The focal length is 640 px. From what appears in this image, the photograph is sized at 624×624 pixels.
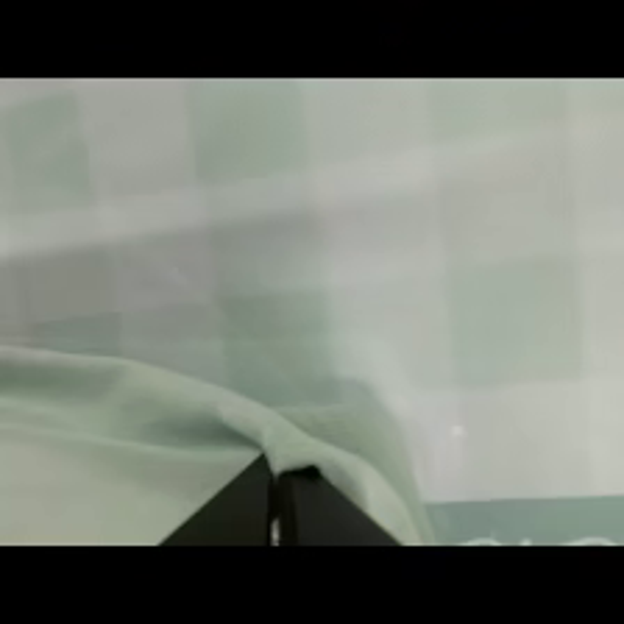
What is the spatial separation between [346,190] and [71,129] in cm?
10.8

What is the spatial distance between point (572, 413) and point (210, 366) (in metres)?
0.129

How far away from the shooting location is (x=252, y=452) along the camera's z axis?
234 millimetres

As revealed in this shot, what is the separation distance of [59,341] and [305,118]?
5.05 inches

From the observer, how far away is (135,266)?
0.245 metres

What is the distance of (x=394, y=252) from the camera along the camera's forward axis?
0.220 metres

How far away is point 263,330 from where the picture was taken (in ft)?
0.778

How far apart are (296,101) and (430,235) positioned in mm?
65

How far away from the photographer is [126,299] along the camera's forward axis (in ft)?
0.815

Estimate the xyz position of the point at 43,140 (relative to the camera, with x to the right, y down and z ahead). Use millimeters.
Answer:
(-87, -79, 245)

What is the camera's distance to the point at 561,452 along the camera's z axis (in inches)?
8.65

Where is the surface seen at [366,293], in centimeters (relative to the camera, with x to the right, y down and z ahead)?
(3.4, -1.9, 22.5)

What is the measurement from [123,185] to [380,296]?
105mm

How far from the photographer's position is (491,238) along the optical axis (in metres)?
0.211

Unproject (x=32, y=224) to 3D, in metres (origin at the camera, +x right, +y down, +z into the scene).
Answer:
(-0.094, -0.048, 0.252)

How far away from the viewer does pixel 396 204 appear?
21.8 cm

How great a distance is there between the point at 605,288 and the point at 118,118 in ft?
0.589

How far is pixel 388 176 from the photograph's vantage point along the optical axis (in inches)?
8.54
